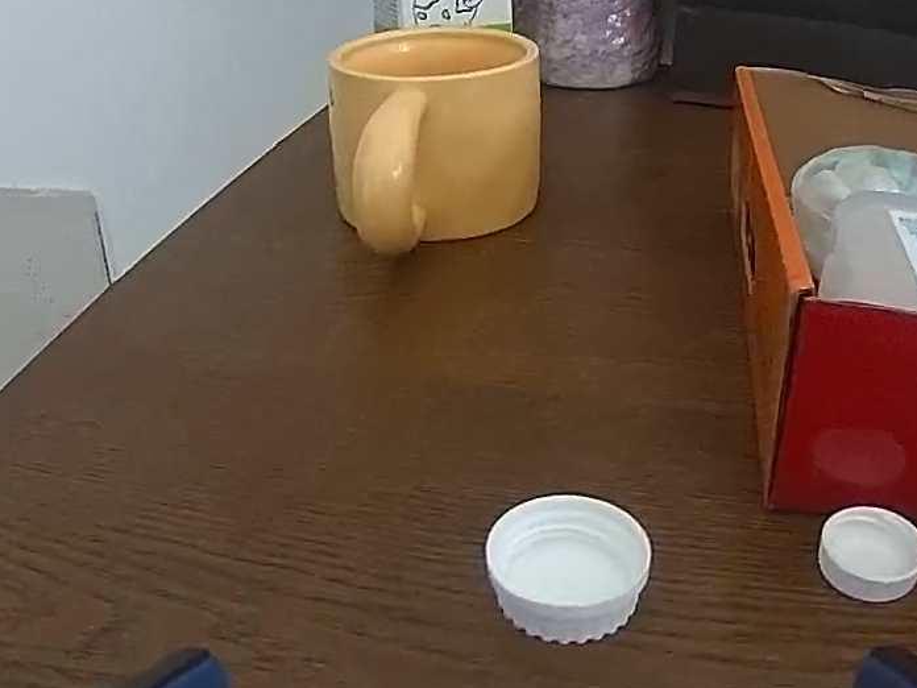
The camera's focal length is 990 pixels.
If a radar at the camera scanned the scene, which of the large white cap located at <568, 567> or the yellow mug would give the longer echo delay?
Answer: The yellow mug
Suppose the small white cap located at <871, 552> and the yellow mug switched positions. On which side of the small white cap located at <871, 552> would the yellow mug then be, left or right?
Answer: Right
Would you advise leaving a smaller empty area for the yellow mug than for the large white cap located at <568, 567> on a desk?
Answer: No
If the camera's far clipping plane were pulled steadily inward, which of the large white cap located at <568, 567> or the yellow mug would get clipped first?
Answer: The yellow mug
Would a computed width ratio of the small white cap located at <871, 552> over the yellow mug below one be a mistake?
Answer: No
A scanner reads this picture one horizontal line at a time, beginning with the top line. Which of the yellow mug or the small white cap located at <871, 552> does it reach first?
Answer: The yellow mug
